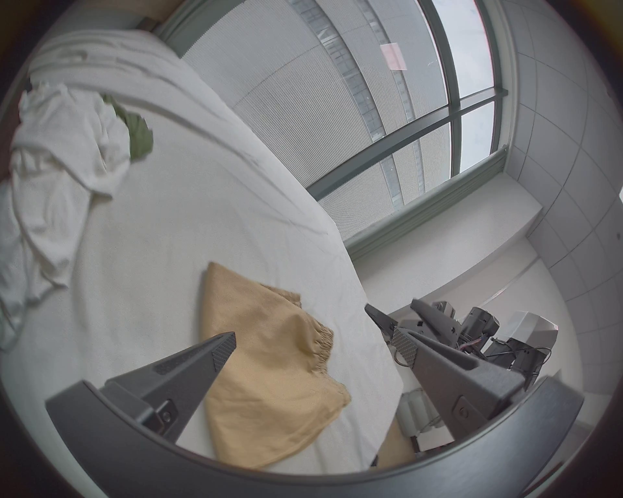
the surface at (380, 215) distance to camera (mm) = 1709
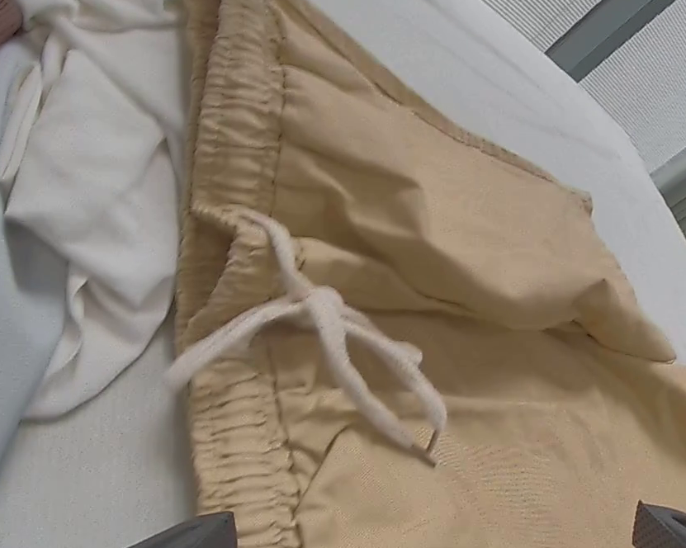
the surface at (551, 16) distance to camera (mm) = 1147
